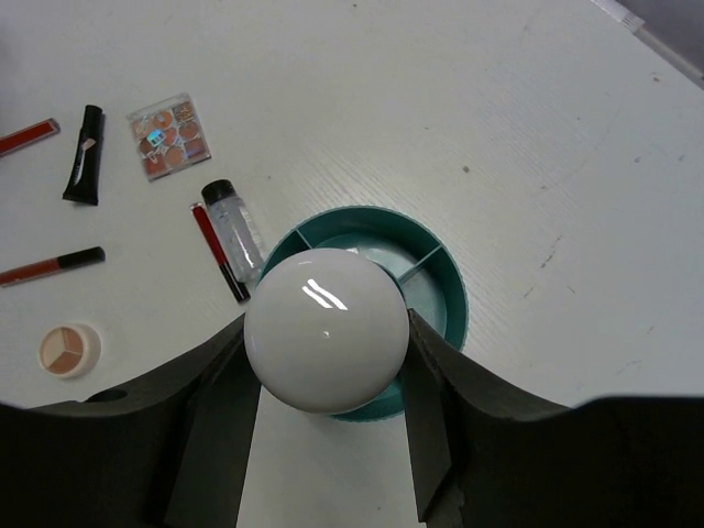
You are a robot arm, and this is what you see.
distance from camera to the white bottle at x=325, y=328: 10.6 cm
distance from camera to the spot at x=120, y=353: 39.4 cm
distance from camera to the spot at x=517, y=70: 41.9 cm
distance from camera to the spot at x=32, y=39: 45.1 cm
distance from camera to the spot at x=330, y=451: 37.2 cm
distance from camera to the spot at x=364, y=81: 42.4 cm
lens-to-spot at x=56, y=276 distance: 40.9 cm
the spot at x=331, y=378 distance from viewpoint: 10.5 cm
